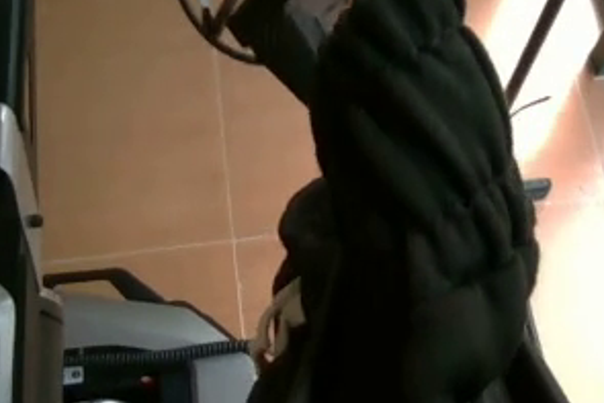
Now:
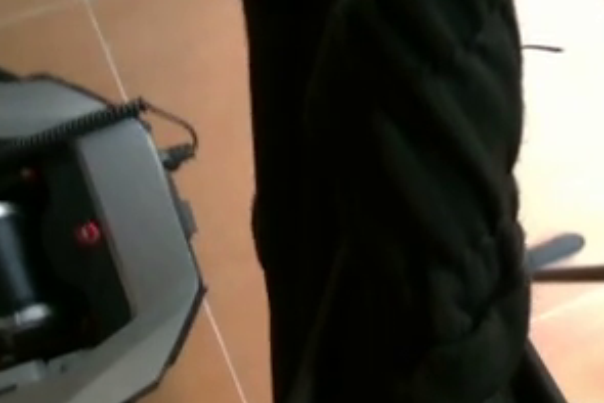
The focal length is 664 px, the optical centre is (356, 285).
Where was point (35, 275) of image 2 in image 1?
out of view
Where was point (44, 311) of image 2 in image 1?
out of view
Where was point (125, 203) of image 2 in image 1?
out of view
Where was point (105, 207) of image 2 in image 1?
out of view
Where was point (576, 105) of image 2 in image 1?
out of view
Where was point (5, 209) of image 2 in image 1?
out of view
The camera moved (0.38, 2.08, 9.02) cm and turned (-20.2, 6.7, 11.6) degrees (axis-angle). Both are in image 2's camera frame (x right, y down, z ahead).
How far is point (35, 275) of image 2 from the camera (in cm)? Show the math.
In image 1: out of view, so can't triangulate
Depth by eye ≈ 91.5 cm
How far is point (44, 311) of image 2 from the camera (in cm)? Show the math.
In image 1: out of view, so can't triangulate
Depth by eye ≈ 92.4 cm
